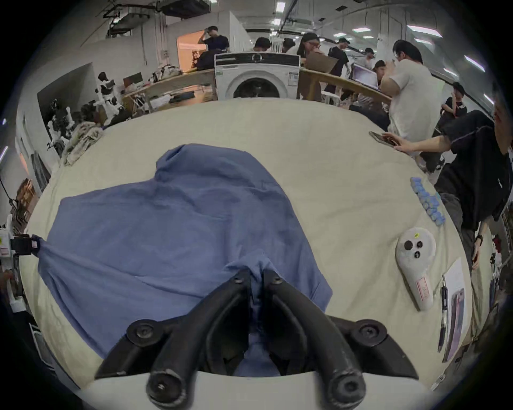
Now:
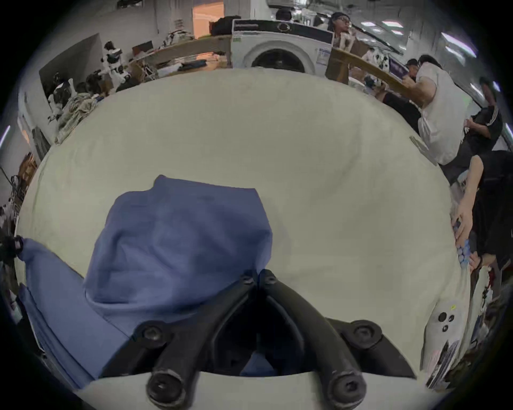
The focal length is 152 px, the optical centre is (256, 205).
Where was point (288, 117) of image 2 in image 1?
[256, 135]
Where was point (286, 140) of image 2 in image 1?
[253, 148]
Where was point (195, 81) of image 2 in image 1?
[189, 114]
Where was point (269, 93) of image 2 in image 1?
[244, 119]
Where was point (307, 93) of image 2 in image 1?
[273, 114]
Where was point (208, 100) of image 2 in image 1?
[202, 129]
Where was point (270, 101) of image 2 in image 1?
[245, 125]
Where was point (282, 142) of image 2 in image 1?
[250, 149]
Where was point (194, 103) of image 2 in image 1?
[193, 132]
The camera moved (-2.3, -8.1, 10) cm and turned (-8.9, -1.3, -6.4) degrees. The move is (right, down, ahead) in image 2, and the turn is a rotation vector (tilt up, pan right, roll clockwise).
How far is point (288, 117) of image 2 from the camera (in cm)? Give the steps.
In image 1: (256, 135)
Lens distortion: too large to triangulate
Depth by eye: about 21.4 cm
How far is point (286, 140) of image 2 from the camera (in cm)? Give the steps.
In image 1: (253, 148)
Lens distortion: too large to triangulate
Depth by eye: about 18.3 cm
